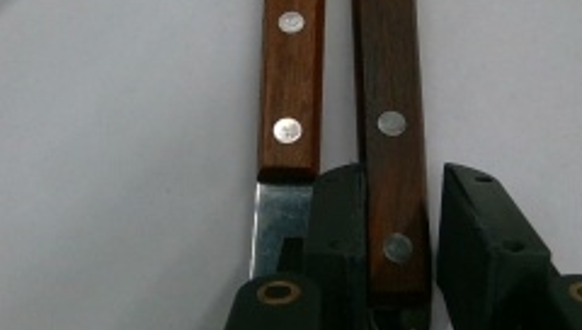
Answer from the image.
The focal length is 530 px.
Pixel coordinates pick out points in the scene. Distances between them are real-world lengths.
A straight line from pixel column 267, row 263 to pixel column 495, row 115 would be 0.06 meters long.
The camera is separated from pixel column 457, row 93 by 0.12 meters.
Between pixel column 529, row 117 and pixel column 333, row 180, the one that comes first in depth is pixel column 333, row 180.
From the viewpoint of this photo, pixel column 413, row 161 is 0.09 meters away.
